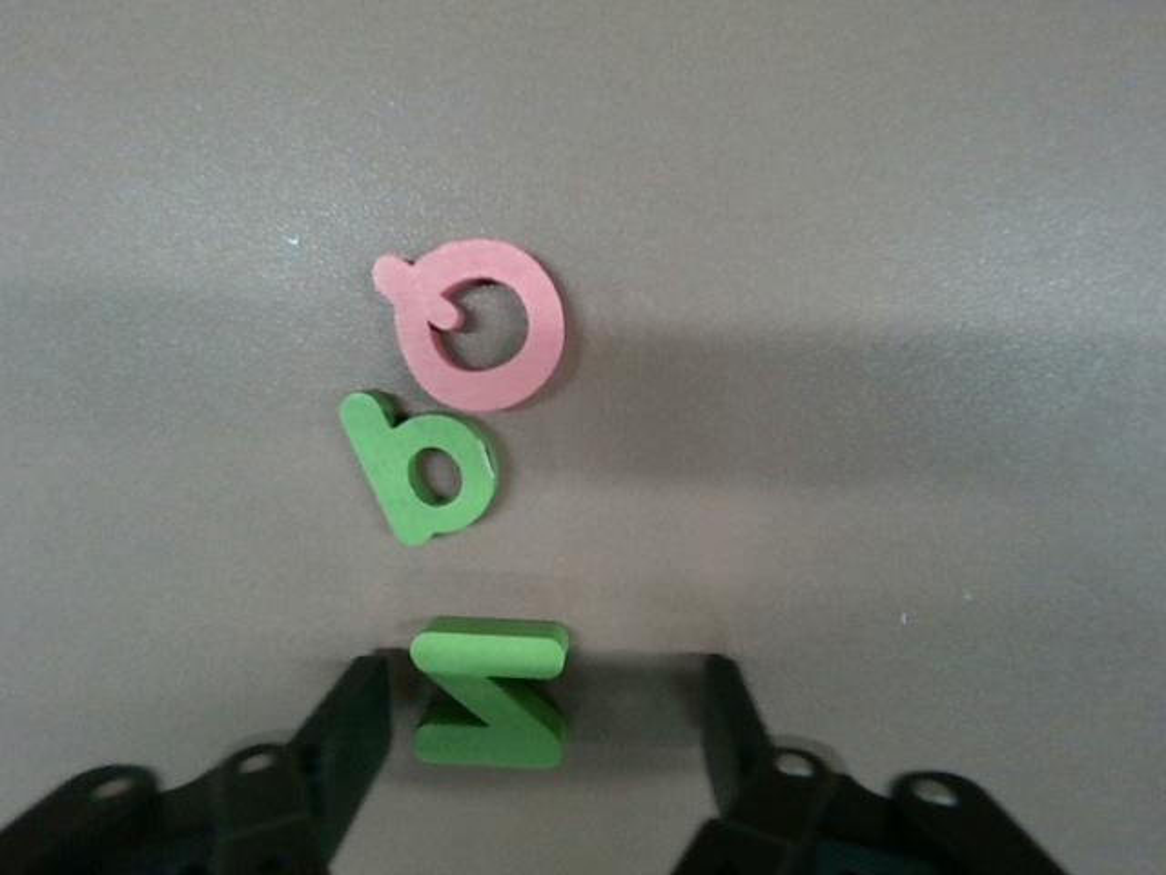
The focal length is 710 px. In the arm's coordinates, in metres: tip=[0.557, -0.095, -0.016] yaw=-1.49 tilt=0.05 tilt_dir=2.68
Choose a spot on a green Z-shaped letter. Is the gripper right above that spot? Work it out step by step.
Green Z-shaped letter: at (489, 693)
Going straight down, the gripper lands at: (544, 712)
Error right in the picture ≈ -0.010 m
Error up in the picture ≈ 0.013 m
Picture right, in the arm's axes = (cos(yaw), sin(yaw)) = (cos(-1.49), sin(-1.49)) = (0.081, -0.997)
Picture up, in the arm's axes = (-sin(yaw), cos(yaw)) = (0.997, 0.081)
Move = error right × picture right + error up × picture up = -0.010 × (0.081, -0.997) + 0.013 × (0.997, 0.081) = (0.012, 0.011) m
Target = tip + move = (0.557, -0.095) + (0.012, 0.011) = (0.569, -0.084) m
Length of the move = √(0.012² + 0.011²) = 0.016 m
Lined up (within 0.02 m)? 0.016 < 0.02, so yes
